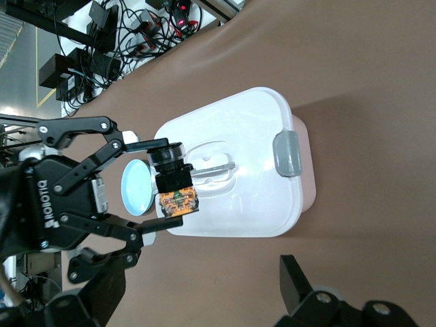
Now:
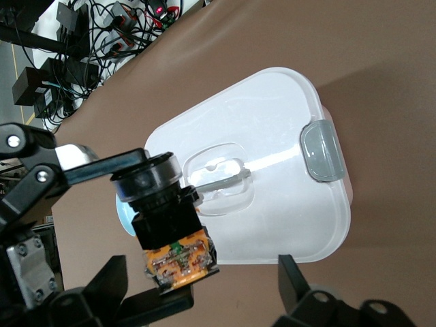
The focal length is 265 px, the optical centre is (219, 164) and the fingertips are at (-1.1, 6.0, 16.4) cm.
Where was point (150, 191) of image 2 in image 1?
[167, 161]
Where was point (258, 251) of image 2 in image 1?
[232, 226]
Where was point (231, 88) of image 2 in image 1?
[229, 99]
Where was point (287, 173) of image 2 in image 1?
[261, 168]
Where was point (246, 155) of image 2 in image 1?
[233, 151]
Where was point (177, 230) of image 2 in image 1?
[179, 184]
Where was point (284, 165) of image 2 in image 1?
[259, 162]
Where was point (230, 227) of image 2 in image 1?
[214, 206]
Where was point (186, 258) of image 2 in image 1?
[182, 200]
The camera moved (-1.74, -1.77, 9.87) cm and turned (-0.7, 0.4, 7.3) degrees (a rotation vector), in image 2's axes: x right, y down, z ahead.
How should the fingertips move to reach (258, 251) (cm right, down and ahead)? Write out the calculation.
Same point in image 1: (232, 226)
Lens distortion: small
Without the rotation = (232, 226) rotated by (0.7, -0.4, -7.3) degrees = (238, 221)
Parallax in y = 221 − 251 = -30 px
Pixels from centre = 221 − 164 = 57 px
Depth = (focal length × move down − pixels from centre × move ahead) ÷ parallax = (265 × (-1.77) − 57 × 9.87) ÷ (-30) = (-469.05 − 562.59) ÷ (-30) = -1031.64 ÷ (-30) = 34.4 cm
Right of the camera = (x − centre x) × depth ÷ focal length = (258 − 219) × 34.4 ÷ 265 = 5.1 cm
Down from the camera = (y − centre y) × depth ÷ focal length = (251 − 164) × 34.4 ÷ 265 = 11.3 cm
Offset = (right, down, depth) − fingertips = (5.1, 11.3, 34.4) − (-1.1, 6.0, 16.4) = (6.2, 5.3, 18.0) cm
Is that point where the fingertips would close? no
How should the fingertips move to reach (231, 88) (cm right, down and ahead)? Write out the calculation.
Same point in image 1: (229, 99)
Lens distortion: small, but the shift is too small to rely on once the turn is undone
Depth ≈ 34.7 cm
Right of the camera = (x − centre x) × depth ÷ focal length = (231 − 219) × 34.7 ÷ 265 = 1.6 cm
Down from the camera = (y − centre y) × depth ÷ focal length = (88 − 164) × 34.7 ÷ 265 = -10.0 cm
Offset = (right, down, depth) − fingertips = (1.6, -10.0, 34.7) − (-1.1, 6.0, 16.4) = (2.7, -16.0, 18.3) cm
Is that point where the fingertips would close? no
